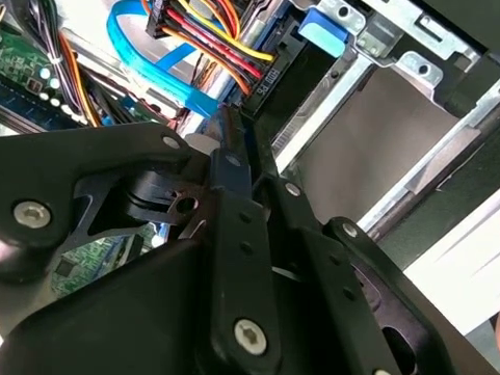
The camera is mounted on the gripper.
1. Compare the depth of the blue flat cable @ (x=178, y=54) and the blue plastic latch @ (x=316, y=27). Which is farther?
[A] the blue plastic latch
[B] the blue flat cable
B
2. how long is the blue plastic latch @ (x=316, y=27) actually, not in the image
0.017 meters
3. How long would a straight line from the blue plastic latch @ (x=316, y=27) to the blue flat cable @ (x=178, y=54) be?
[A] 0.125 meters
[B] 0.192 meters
A
